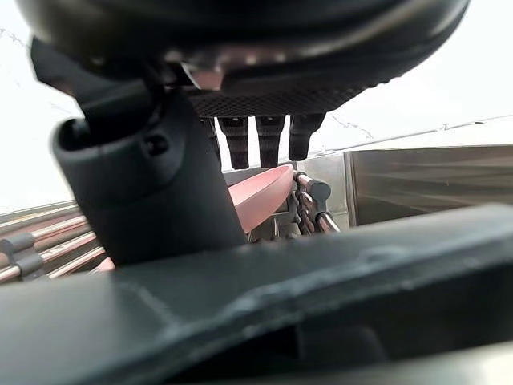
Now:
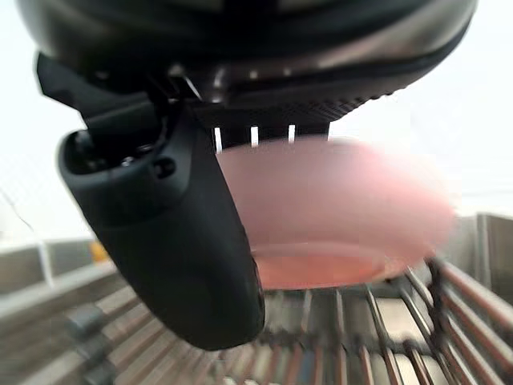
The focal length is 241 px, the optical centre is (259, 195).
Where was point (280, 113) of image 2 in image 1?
on the gripper
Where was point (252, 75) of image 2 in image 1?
on the gripper
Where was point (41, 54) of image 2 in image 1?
on the gripper
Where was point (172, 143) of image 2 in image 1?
on the gripper
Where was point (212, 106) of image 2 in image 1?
on the gripper
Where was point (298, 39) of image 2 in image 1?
on the gripper
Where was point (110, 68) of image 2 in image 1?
on the gripper
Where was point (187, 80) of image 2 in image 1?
on the gripper
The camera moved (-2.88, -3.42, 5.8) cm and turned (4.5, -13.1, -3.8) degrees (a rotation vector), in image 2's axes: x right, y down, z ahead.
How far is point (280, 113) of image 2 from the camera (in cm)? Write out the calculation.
Same point in image 1: it moves with the camera, so can't triangulate
Estimated depth: about 7.6 cm
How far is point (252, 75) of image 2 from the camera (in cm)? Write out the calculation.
Same point in image 1: it moves with the camera, so can't triangulate
Estimated depth: about 5.1 cm
